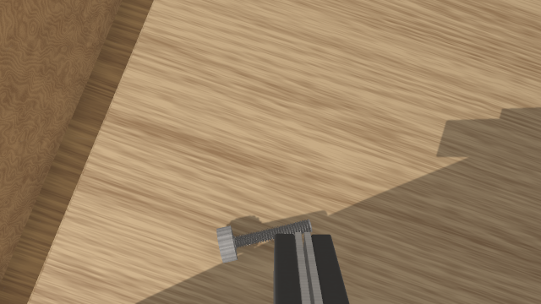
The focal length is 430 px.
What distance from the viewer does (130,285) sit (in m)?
0.24

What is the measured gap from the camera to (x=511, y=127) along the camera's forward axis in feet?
0.89

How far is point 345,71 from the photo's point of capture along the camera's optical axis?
27.1 cm

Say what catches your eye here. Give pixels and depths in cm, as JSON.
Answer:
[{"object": "bolt", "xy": [232, 242], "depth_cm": 23.3}]

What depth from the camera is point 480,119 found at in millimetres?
270

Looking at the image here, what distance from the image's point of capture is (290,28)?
0.900 feet

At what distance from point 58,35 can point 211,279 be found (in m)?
0.64

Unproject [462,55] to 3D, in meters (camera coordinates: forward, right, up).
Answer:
(0.277, 0.123, 0.062)

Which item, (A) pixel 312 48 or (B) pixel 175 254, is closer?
(B) pixel 175 254

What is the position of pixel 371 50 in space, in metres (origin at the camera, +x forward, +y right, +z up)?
(0.274, 0.064, 0.064)

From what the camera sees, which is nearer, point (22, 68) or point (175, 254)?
point (175, 254)

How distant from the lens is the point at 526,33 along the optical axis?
28.1 centimetres

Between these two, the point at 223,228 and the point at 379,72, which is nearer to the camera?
the point at 223,228

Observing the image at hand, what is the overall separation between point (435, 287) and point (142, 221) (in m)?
0.17

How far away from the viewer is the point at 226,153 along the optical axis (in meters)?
0.26

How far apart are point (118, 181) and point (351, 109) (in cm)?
14.6

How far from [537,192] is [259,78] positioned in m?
0.18

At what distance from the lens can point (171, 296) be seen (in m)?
0.24
